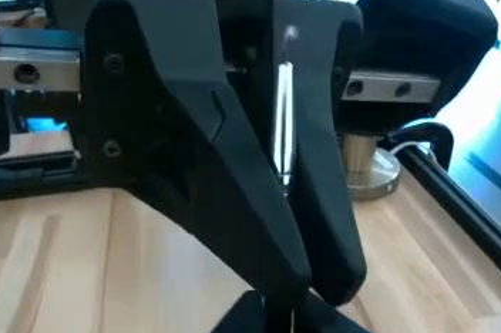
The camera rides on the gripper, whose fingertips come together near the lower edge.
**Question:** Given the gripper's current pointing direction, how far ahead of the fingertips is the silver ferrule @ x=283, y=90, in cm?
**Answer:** 2 centimeters

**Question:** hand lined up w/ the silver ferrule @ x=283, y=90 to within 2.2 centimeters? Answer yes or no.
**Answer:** no

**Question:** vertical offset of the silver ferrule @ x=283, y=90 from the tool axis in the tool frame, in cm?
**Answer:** up by 5 centimeters

